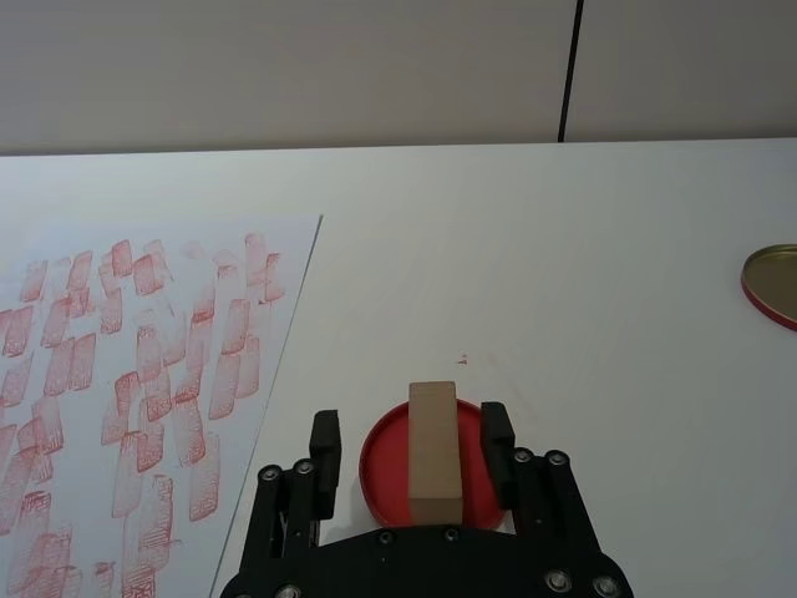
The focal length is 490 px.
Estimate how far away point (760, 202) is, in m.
0.306
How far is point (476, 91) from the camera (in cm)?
36.0
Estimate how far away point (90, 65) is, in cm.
38.3
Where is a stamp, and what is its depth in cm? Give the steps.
Pixel: (432, 465)
Edges: (409, 452), (458, 452)
Size in the image = 458 − 409 = 49 px
Real size ≈ 1.7 cm
Distance = focal length × real size ÷ size in the image = 490 × 1.7 ÷ 49 = 17.0 cm
